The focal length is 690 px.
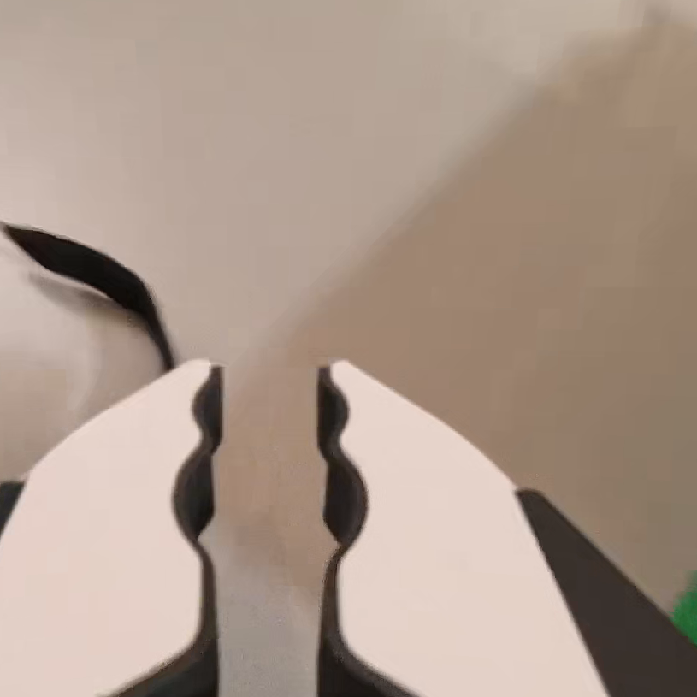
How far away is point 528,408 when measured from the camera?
22.4cm

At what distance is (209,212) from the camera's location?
0.25 meters

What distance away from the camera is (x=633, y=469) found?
0.716 feet

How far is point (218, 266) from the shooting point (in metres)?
0.24

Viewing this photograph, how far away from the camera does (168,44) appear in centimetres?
28.6

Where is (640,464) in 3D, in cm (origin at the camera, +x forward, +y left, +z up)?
(21.9, -8.7, -3.7)

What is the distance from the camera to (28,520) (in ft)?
0.27

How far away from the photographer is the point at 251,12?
30.0cm

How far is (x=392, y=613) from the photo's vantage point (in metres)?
0.08

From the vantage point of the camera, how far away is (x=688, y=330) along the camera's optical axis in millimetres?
245
